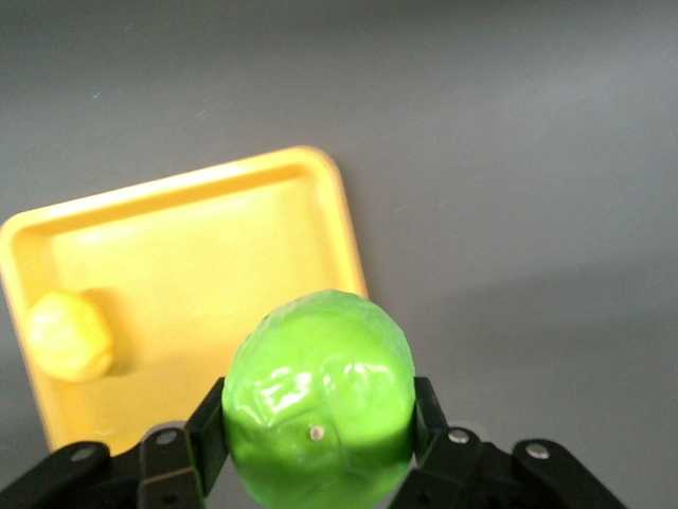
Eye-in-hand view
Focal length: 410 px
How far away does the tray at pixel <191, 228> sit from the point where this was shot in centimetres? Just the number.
40.7
